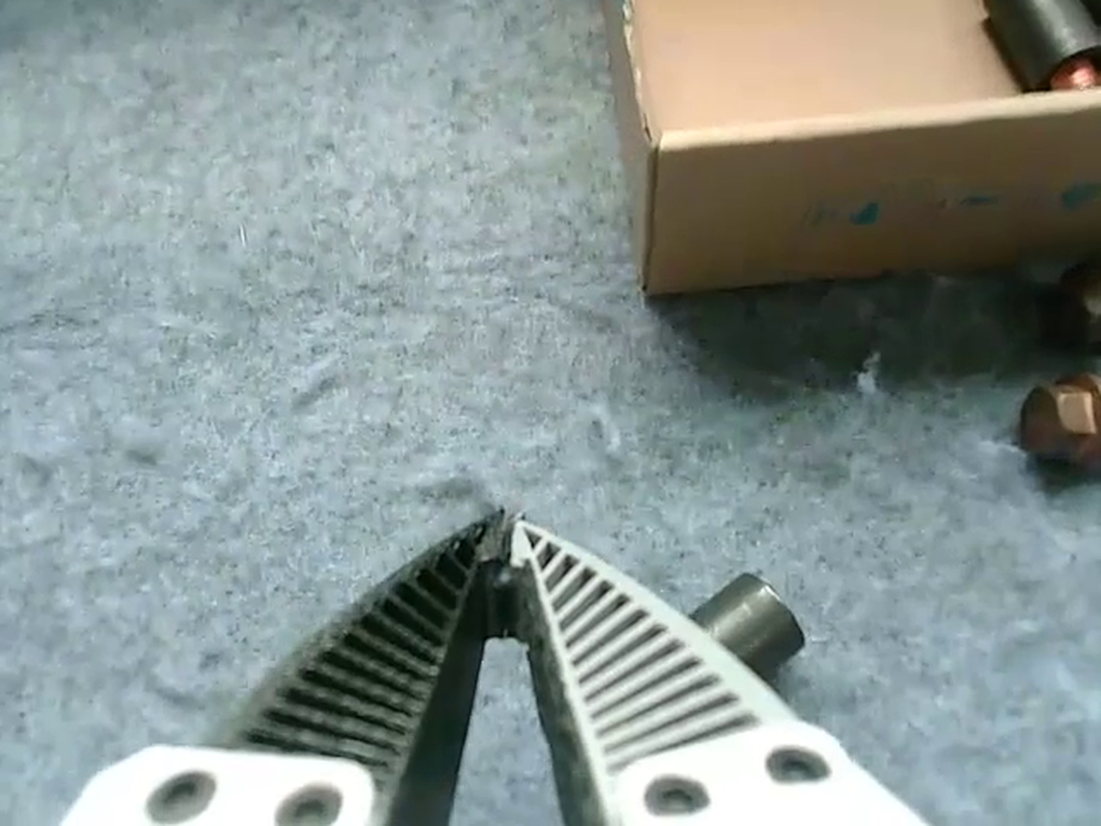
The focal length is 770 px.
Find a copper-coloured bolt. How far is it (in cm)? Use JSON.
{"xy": [1060, 413], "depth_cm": 15.6}
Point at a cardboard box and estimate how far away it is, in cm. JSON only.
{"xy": [812, 138], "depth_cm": 13.9}
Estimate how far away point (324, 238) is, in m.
0.206
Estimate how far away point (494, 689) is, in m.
0.159
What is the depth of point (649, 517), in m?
0.170
